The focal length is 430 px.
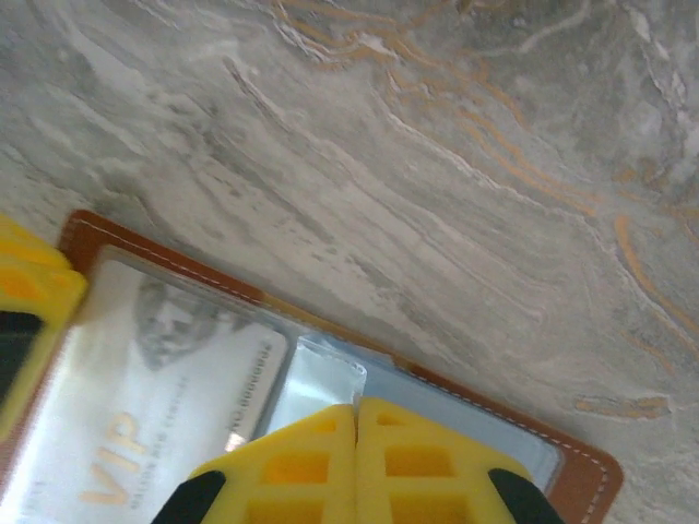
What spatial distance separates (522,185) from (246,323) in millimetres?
82

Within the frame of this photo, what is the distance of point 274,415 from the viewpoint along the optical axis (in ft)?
0.383

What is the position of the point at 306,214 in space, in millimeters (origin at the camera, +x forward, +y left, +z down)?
(114, 12, -13)

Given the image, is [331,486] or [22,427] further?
[22,427]

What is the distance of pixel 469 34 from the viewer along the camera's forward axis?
4.26 inches

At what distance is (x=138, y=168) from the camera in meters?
0.116

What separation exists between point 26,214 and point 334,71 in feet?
0.310

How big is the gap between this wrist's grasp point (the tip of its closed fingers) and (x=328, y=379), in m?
0.025

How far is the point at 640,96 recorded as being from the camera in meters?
0.107

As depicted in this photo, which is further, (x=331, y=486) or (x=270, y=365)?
(x=270, y=365)

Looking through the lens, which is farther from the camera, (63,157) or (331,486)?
(63,157)

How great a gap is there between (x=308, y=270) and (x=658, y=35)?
0.106 m

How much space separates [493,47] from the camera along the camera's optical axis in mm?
108

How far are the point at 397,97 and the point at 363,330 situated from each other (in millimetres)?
62

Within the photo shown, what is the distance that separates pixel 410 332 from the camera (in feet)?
0.376

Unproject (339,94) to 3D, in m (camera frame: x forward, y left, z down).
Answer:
(0.111, 0.003, -0.044)

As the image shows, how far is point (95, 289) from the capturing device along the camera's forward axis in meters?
0.116

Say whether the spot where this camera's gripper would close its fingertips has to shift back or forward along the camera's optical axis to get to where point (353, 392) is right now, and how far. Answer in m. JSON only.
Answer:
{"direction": "forward", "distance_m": 0.024}

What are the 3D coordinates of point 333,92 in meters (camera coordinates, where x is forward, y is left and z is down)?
(0.111, 0.005, -0.045)

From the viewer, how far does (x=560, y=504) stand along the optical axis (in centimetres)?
11.5

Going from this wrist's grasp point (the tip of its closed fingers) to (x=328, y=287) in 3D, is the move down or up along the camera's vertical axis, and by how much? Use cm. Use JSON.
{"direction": "up", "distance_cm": 2.9}

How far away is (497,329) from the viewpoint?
11.3 centimetres

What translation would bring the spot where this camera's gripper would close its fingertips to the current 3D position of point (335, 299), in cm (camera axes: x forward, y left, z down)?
(2.2, 0.5, -2.5)

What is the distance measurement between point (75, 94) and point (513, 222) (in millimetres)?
123

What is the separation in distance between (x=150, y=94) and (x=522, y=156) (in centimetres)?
10.0
